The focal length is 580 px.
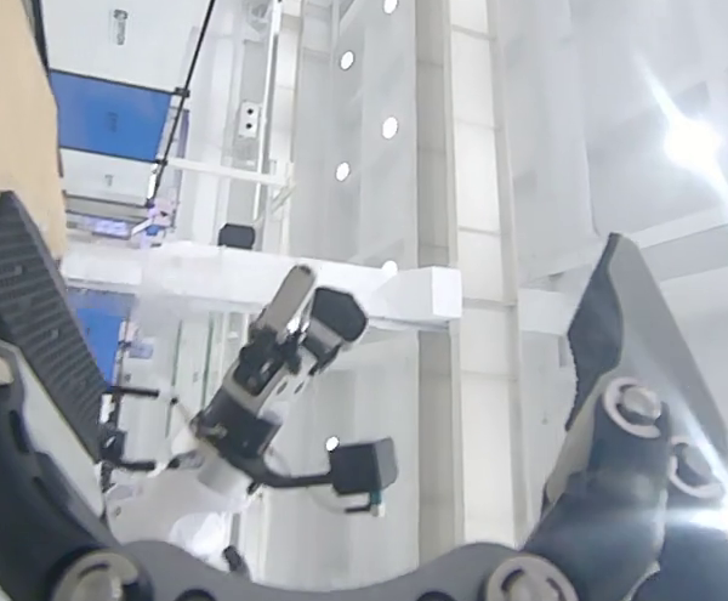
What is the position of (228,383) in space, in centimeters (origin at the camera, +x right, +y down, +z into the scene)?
(-9.8, 6.0, 42.7)

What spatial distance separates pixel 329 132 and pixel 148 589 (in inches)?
292.18

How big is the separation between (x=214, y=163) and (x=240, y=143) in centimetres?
41.3

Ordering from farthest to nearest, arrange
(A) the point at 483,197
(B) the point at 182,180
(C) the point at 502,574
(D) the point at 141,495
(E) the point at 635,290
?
1. (B) the point at 182,180
2. (A) the point at 483,197
3. (D) the point at 141,495
4. (E) the point at 635,290
5. (C) the point at 502,574

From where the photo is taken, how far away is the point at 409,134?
6.20m

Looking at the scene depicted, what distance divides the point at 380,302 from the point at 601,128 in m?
2.59

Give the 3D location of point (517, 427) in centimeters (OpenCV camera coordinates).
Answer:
(139.0, 114.5, 563.5)

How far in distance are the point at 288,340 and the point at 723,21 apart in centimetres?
475.2

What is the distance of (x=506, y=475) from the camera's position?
5.53 metres

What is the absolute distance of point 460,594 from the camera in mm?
67

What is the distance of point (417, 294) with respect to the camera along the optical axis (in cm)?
571.5

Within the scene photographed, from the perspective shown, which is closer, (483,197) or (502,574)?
(502,574)

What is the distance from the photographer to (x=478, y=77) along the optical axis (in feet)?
18.48

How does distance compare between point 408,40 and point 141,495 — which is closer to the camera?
point 141,495

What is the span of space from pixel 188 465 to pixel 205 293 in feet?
18.66

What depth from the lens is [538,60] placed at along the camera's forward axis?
5.33m

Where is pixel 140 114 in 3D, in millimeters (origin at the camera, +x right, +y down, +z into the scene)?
(-1649, -1360, 4026)

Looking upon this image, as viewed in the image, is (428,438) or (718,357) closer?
(718,357)

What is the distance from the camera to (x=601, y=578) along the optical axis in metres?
0.07

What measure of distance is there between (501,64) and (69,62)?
161.09 inches

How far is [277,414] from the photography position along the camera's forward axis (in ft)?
1.45

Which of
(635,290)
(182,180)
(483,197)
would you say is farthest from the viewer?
(182,180)

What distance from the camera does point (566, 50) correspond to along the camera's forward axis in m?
5.05
